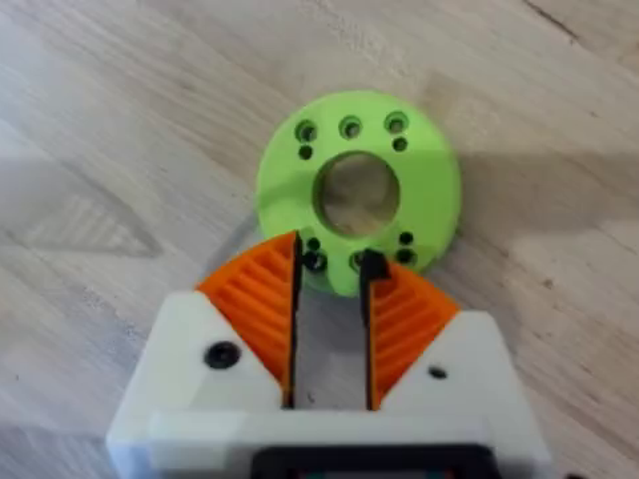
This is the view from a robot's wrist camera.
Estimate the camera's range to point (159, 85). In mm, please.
That's 233 mm.
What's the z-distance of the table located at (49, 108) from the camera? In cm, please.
I'd say 24.1 cm.
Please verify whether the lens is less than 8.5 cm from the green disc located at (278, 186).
No.
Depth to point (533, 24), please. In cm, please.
20.9 cm from the camera.
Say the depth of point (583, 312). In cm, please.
About 21.7 cm.
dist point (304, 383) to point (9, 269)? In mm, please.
approx 162 mm
